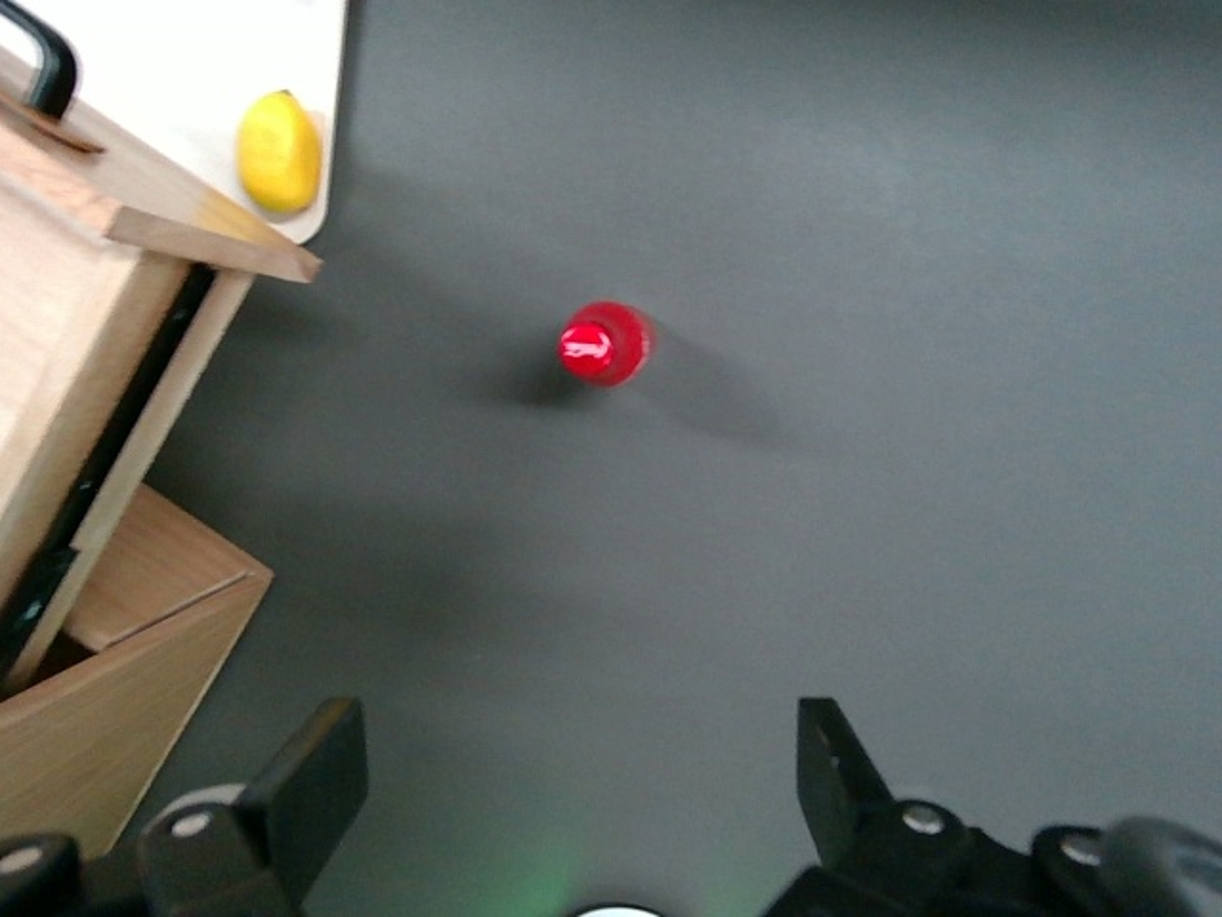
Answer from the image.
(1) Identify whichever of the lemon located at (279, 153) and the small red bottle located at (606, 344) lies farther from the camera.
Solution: That's the lemon.
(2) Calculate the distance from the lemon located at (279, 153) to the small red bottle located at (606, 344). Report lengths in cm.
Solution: Best guess: 31.1 cm.
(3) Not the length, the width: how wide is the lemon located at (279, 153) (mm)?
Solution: 57 mm or so.
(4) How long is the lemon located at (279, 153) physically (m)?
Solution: 0.084 m or so.
